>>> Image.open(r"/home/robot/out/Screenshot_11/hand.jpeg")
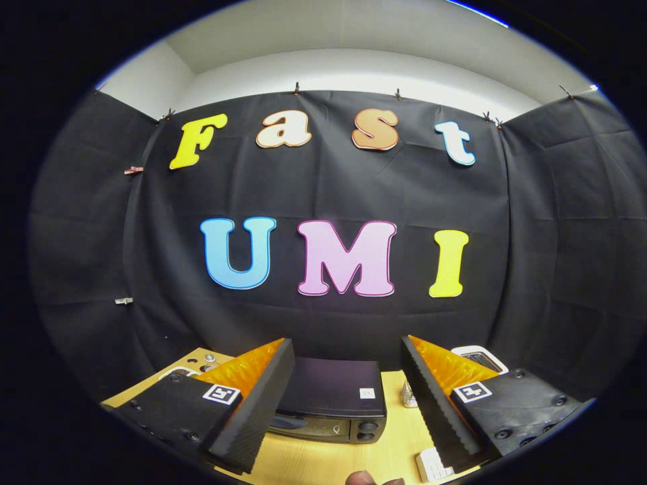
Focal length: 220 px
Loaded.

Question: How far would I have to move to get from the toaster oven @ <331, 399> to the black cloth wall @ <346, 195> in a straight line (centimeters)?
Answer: 73.6cm.

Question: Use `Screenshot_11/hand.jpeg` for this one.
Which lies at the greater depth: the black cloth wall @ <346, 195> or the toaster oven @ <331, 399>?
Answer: The black cloth wall.

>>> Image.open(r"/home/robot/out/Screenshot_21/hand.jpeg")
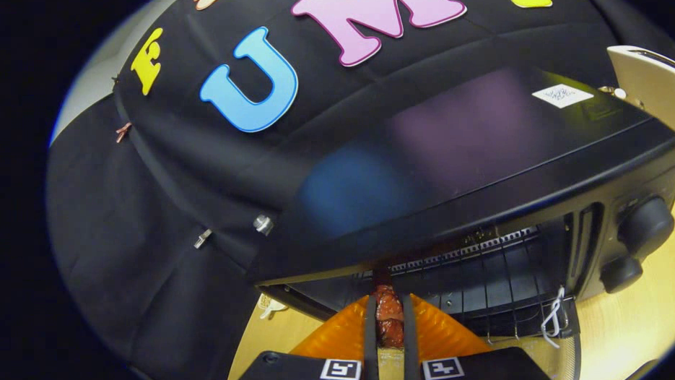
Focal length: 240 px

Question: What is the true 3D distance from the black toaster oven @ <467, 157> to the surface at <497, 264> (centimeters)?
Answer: 17.0cm.

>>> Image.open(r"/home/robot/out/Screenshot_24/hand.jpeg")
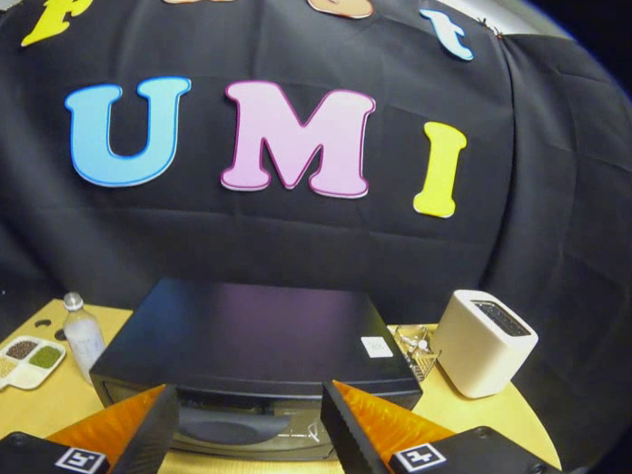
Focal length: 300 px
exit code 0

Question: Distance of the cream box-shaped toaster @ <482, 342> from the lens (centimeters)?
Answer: 45.3cm.

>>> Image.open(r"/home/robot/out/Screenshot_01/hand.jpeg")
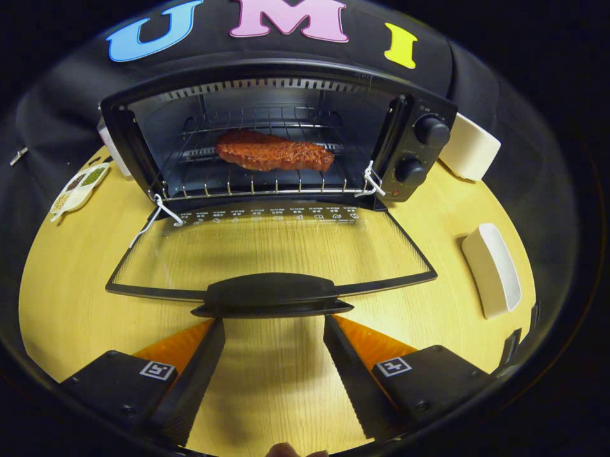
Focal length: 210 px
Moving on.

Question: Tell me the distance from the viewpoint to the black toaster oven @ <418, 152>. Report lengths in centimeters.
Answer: 18.7cm.

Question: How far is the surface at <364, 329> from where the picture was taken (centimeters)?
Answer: 11.8cm.

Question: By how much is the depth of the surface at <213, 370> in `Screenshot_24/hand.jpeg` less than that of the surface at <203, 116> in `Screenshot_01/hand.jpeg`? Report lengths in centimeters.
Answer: 7.5cm.

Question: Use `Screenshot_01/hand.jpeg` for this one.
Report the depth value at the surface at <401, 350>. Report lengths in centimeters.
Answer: 8.4cm.

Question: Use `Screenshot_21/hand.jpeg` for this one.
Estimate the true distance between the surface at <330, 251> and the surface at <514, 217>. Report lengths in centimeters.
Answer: 10.5cm.

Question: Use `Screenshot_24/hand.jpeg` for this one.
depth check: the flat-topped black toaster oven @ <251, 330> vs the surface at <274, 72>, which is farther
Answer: The surface at <274, 72>.

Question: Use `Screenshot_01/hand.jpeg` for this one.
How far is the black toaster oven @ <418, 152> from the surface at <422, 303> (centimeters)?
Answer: 19.0cm.

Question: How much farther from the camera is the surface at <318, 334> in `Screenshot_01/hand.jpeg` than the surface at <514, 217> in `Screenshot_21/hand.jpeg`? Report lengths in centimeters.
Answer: 9.6cm.

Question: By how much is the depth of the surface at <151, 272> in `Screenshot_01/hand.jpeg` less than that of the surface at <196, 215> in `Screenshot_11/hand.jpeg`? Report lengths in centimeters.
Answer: 67.7cm.

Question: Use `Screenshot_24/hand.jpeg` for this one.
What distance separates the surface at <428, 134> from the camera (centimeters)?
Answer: 73.9cm.

